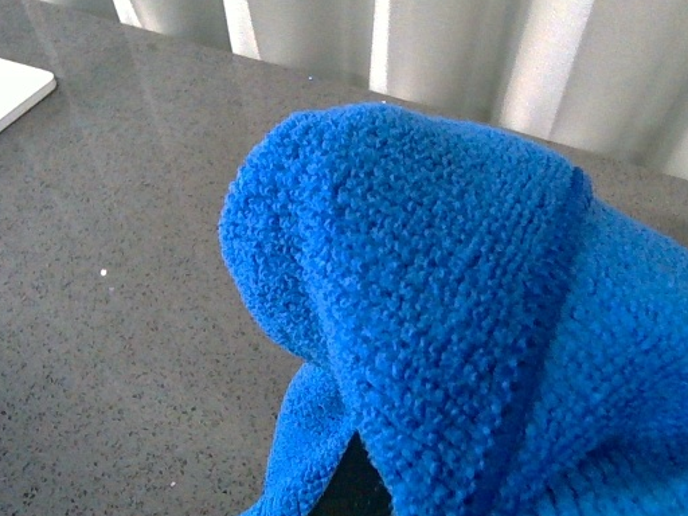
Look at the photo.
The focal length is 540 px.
Range to the towel at (485, 328)? Report lengths in inches. Number only. Answer: 2.4
Range to point (47, 485)? Report lengths in inches. Number only. Answer: 12.1
Range to point (393, 16)? Report lengths in inches. Number only. Answer: 18.2
Range to point (323, 320)? Report lengths in inches. Number only. Answer: 2.8
Range to point (410, 413)? Report lengths in inches. Number only. Answer: 2.3
